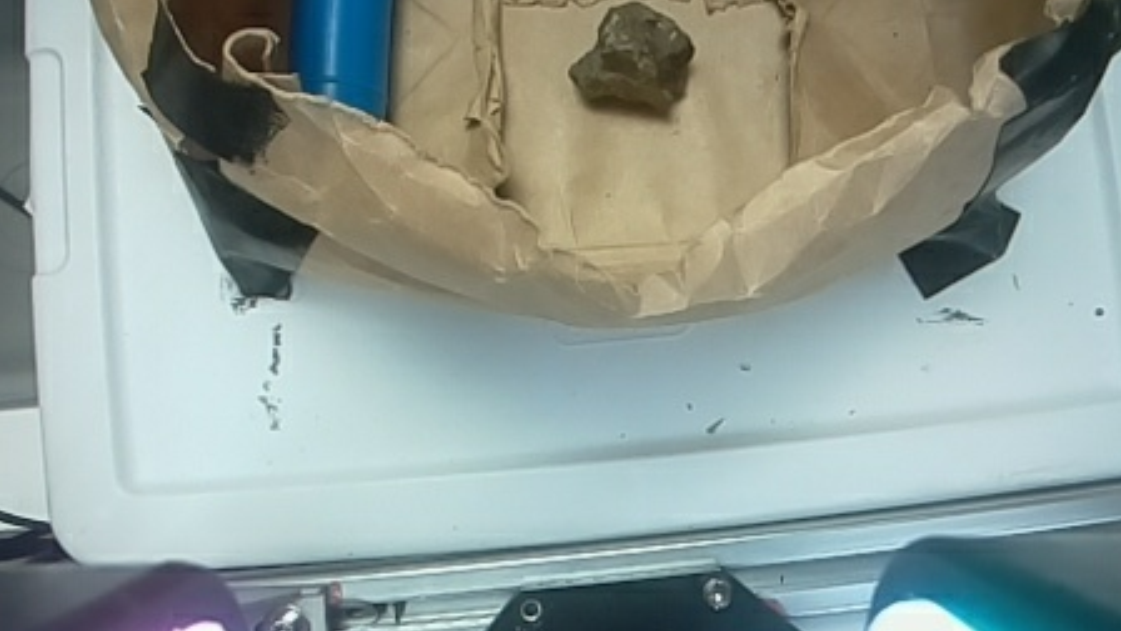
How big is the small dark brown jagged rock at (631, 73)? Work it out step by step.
True size ≈ 3.7 cm
Edge pixels: (608, 109), (669, 17)
Size in the image = sqrt((669 - 608)^2 + (109 - 17)^2) = 110 px
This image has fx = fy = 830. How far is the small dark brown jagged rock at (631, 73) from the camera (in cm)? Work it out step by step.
Depth = focal length * true size / size in the image = 830 * 3.7 / 110 = 27.9 cm
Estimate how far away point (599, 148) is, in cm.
28.6
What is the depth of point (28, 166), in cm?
30.3
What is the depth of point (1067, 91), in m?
0.172
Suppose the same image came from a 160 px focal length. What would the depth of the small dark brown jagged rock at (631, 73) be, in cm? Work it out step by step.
Depth = focal length * true size / size in the image = 160 * 3.7 / 110 = 5.4 cm
